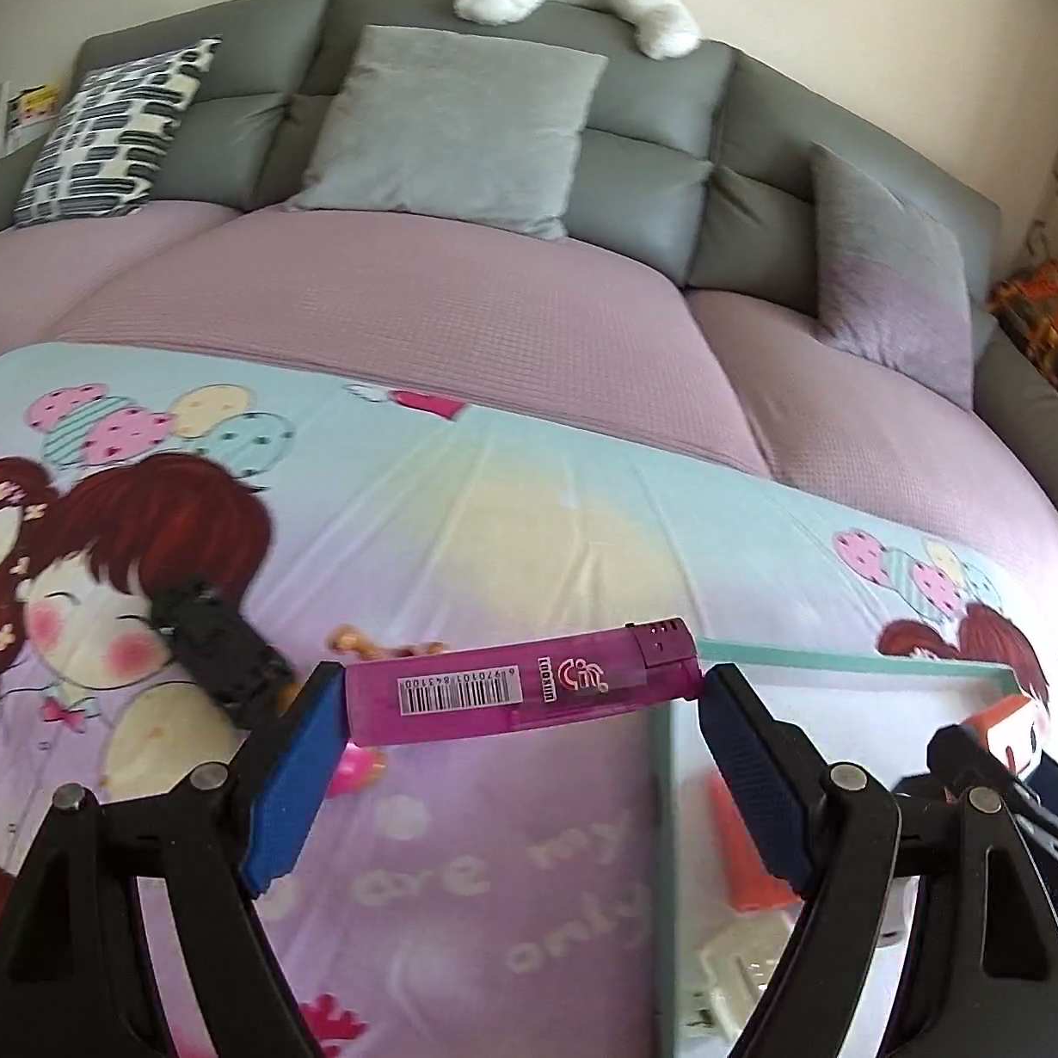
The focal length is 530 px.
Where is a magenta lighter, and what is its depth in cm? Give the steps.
Pixel: (547, 683)
Endpoints: (517, 644), (529, 728)
Size in the image = sqrt((529 - 517)**2 + (728 - 644)**2) = 85 px
Physical size ~ 1.9 cm
Distance = focal length * physical size / size in the image = 530 * 1.9 / 85 = 11.8 cm
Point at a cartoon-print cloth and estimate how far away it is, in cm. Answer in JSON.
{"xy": [465, 904], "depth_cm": 15.6}
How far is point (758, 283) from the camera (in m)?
0.774
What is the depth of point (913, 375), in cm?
69.6
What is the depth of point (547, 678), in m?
0.111
